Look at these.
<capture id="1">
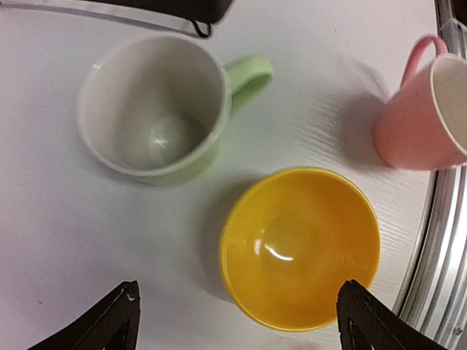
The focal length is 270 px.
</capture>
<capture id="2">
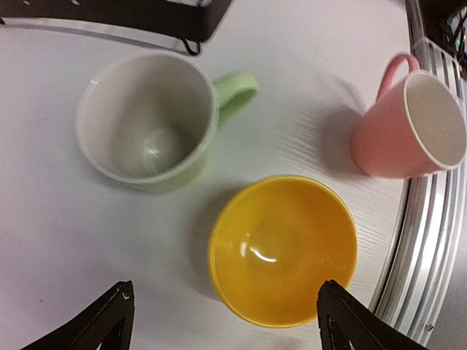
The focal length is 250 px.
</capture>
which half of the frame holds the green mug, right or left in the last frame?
left
